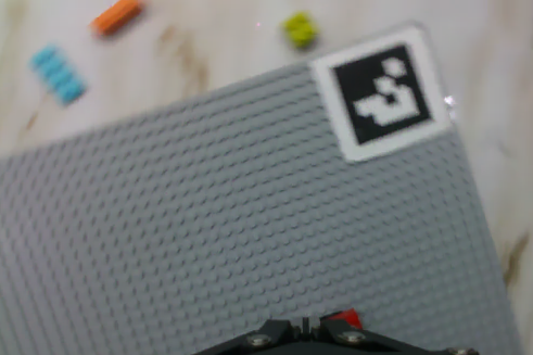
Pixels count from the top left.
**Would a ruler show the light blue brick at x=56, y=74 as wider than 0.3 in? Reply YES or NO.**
YES

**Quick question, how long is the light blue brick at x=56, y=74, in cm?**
It's about 3.3 cm long.

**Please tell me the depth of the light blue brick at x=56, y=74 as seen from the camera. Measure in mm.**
282 mm from the camera.

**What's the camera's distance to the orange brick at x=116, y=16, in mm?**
279 mm, roughly.

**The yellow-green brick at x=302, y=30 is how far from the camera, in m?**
0.287 m, roughly.

